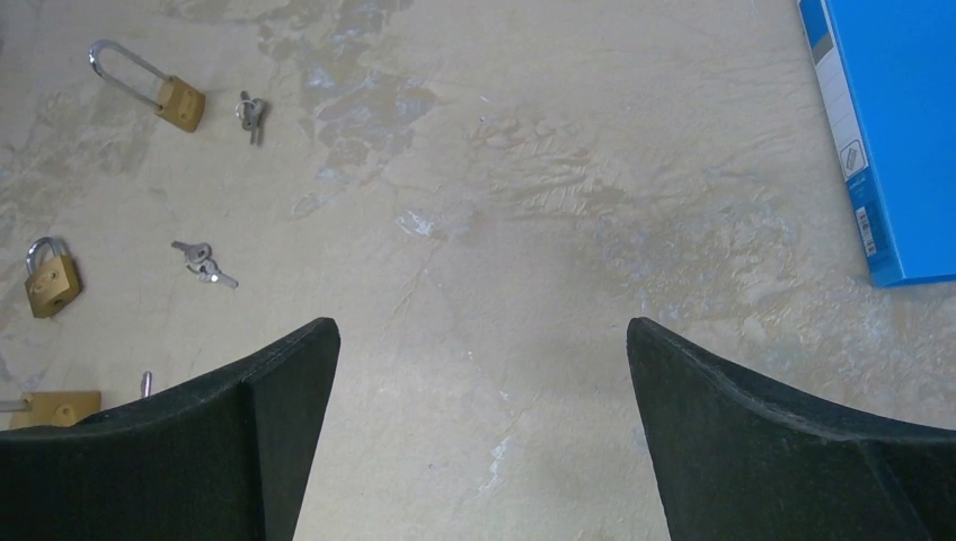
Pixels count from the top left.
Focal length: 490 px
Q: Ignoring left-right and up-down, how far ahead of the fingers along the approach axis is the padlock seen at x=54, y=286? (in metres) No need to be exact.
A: 0.13 metres
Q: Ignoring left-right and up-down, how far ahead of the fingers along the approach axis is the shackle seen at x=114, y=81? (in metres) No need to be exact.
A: 0.23 metres
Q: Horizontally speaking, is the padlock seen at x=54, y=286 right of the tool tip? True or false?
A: False
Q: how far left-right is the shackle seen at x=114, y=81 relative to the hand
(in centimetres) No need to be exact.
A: Left: 25 centimetres
